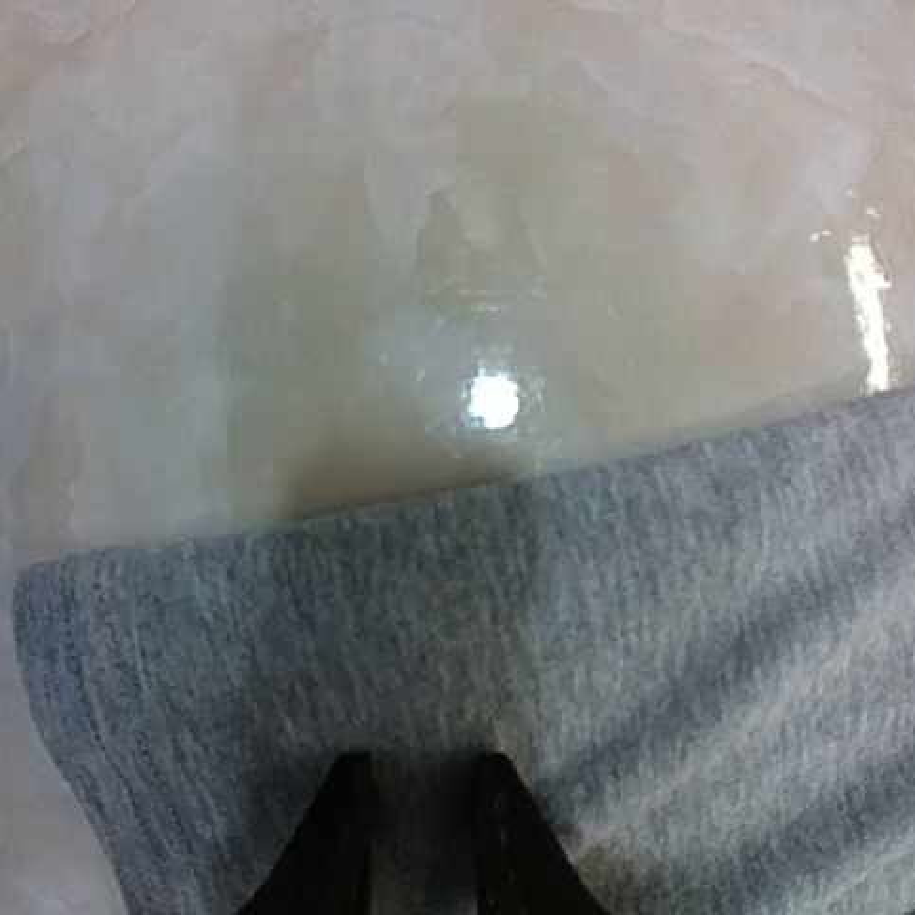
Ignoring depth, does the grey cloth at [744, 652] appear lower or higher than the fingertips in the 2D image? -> In the 2D image, the grey cloth at [744, 652] appears higher than the fingertips.
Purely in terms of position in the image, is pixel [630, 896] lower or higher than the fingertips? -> Pixel [630, 896] is lower in the image.
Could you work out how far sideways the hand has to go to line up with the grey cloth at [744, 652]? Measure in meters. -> About 0.052 meters to the right.
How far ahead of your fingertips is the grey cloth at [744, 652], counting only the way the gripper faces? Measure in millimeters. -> 9 millimeters from the fingertips.
